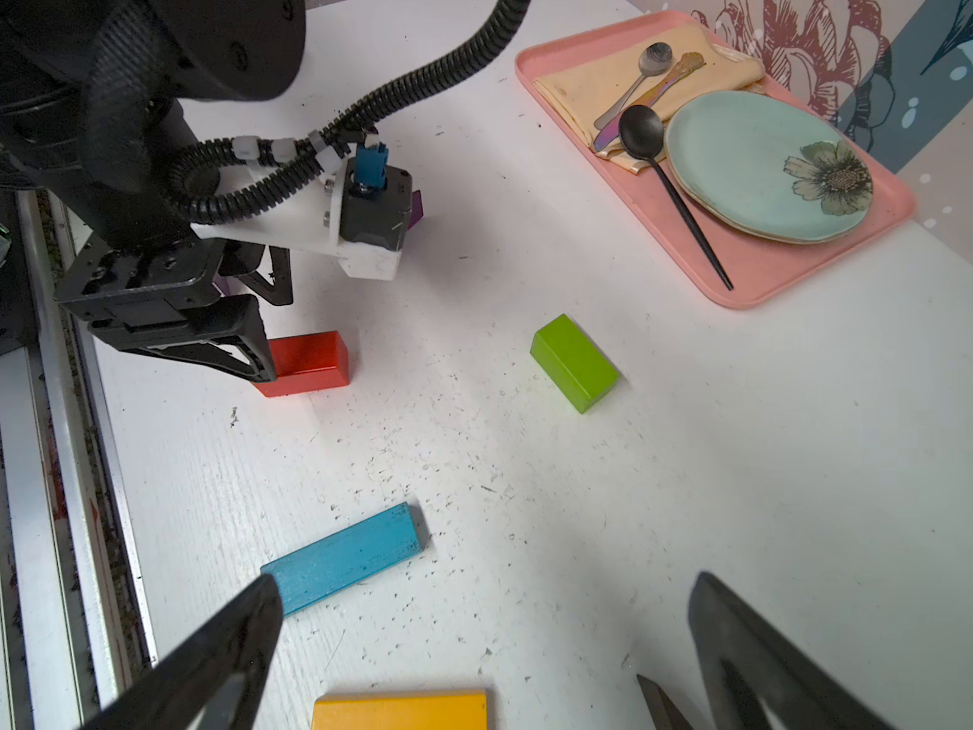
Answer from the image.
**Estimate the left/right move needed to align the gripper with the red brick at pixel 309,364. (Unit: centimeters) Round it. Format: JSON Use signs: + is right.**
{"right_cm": -12}

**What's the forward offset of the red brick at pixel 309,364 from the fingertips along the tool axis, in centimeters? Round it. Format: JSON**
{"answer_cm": 19}

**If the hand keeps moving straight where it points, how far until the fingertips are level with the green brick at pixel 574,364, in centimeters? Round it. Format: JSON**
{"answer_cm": 20}

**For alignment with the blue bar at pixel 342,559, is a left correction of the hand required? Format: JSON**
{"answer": true}

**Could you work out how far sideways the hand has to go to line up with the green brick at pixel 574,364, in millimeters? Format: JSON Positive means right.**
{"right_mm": 60}

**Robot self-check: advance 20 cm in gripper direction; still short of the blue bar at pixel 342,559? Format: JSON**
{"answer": false}

